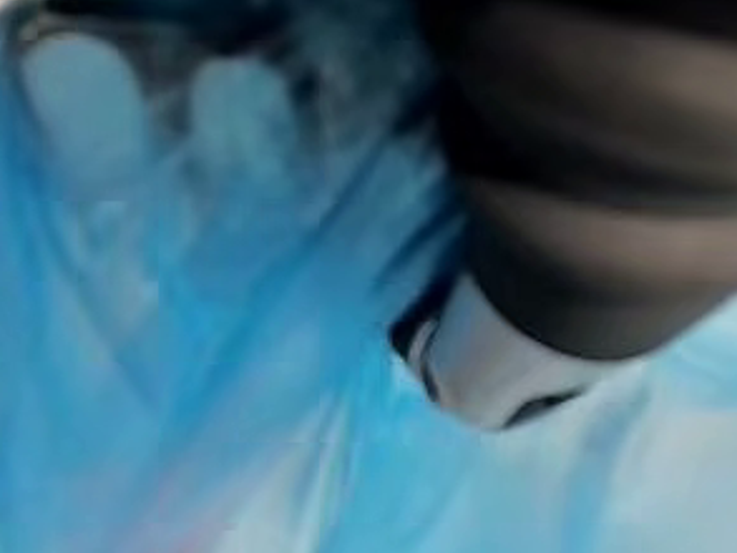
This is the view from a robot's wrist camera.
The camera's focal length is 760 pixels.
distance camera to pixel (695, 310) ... 7.0 cm
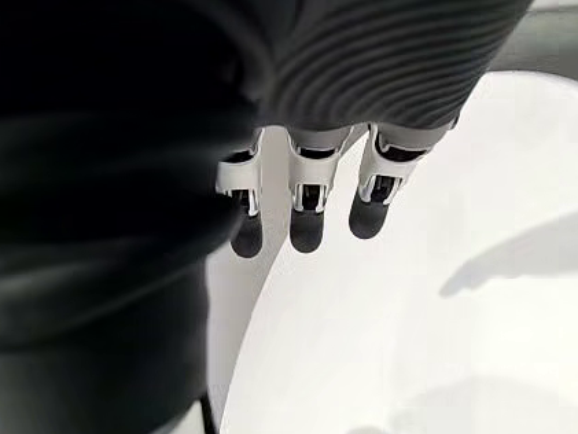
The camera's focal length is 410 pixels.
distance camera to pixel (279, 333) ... 44.9 cm
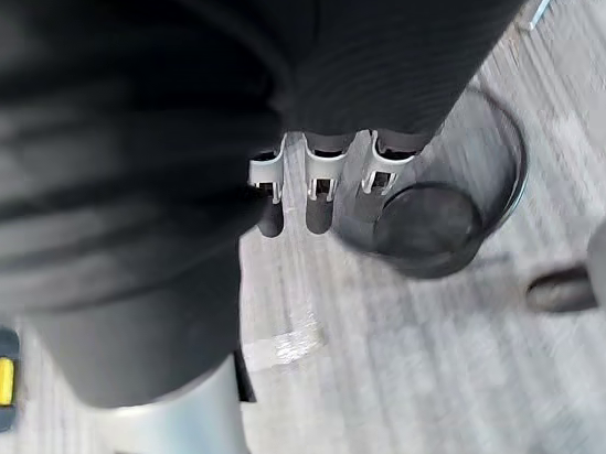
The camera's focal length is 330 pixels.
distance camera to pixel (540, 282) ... 48.6 cm
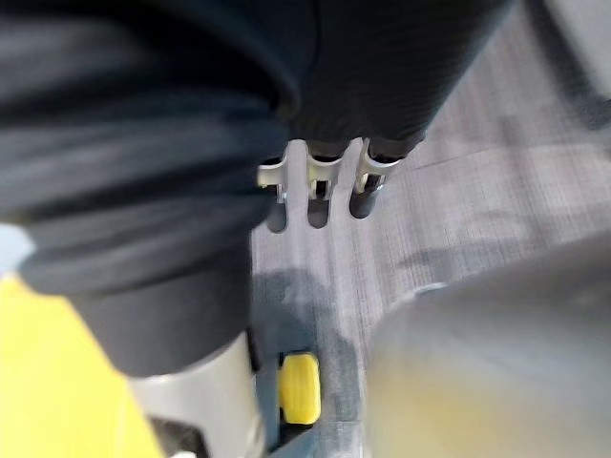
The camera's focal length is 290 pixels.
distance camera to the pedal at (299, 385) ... 52.7 cm
